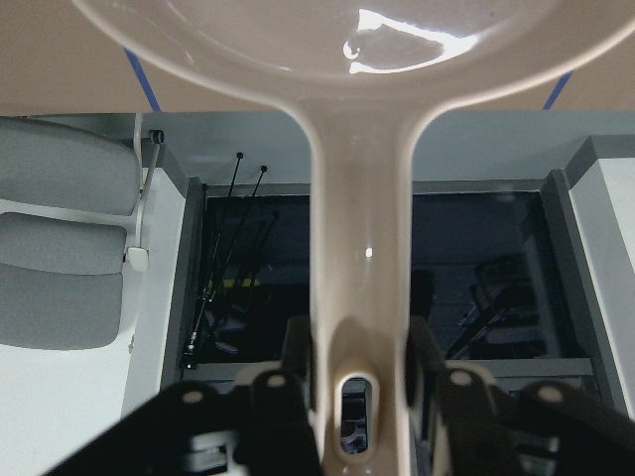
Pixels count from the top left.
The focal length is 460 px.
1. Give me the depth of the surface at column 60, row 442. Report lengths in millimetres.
1179
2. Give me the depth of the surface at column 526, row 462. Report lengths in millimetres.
102
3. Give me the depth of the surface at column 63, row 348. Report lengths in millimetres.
1184
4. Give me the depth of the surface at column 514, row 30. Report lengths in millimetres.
175
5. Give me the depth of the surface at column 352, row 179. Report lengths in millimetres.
141
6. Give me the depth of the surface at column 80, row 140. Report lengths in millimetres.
1090
